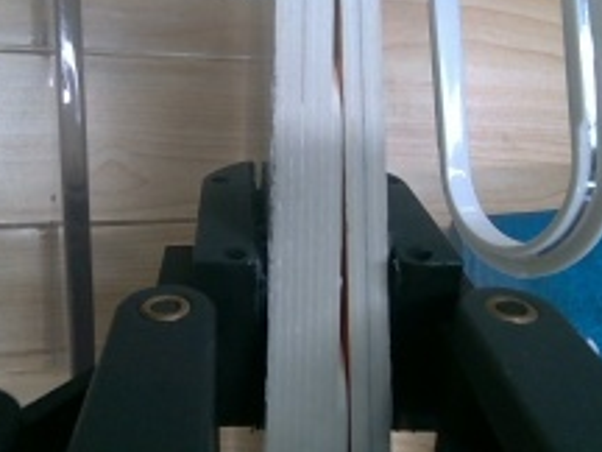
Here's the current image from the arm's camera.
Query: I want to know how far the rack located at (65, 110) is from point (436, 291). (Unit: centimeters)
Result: 15.0
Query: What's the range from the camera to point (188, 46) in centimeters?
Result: 20.6
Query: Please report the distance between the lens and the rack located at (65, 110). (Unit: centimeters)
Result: 19.0
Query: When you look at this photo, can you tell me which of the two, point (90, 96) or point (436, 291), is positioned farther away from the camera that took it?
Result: point (90, 96)
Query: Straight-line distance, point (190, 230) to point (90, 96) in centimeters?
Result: 5.6
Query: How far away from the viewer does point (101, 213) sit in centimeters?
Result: 19.4
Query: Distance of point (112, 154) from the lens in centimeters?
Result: 19.6
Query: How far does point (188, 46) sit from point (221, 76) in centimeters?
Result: 1.6
